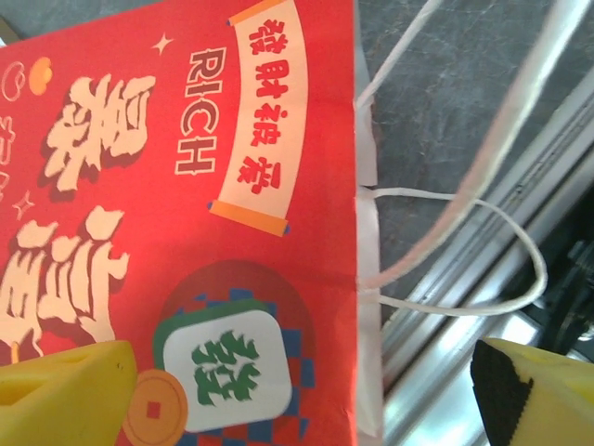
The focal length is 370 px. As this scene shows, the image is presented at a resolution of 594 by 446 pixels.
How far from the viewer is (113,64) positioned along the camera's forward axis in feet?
0.59

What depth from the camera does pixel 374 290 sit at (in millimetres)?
221

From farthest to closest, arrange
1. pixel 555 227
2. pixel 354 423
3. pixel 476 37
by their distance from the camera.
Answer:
pixel 476 37, pixel 555 227, pixel 354 423

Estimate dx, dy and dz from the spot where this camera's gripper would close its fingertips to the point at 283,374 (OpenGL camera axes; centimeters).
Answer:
(-0.4, -1.4, -2.4)

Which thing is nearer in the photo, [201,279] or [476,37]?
[201,279]

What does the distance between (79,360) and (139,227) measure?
73 mm

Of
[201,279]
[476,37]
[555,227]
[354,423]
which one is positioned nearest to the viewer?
[354,423]

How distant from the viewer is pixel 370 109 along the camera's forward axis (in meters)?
0.26

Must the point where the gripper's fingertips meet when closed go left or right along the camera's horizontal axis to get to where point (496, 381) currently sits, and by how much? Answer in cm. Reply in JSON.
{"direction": "right", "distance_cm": 4.4}

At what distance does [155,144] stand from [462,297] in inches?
7.11

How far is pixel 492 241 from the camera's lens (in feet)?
0.69

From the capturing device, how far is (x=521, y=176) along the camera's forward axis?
0.22 meters

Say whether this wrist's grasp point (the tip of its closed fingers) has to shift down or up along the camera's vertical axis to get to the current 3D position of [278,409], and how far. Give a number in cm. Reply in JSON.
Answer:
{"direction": "down", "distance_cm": 2.5}

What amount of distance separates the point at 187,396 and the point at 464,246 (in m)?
0.17

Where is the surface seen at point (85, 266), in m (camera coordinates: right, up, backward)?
(-0.085, -0.017, -0.150)

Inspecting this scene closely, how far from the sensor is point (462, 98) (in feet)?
0.79

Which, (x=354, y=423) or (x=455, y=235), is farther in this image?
(x=455, y=235)

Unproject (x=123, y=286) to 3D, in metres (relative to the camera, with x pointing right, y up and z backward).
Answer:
(-0.065, -0.024, -0.141)

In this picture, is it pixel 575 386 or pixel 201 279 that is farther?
pixel 201 279

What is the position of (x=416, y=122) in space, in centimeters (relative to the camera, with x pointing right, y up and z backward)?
(8.3, 6.8, -24.4)

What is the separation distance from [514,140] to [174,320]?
0.22 m

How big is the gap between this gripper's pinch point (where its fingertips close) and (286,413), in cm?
3.4

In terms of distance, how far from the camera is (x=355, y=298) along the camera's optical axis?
119 mm

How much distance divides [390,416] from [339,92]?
17.0 centimetres

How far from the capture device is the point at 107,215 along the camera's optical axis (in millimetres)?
154

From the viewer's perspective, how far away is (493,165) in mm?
223

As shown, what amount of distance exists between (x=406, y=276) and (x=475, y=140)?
9.7 cm
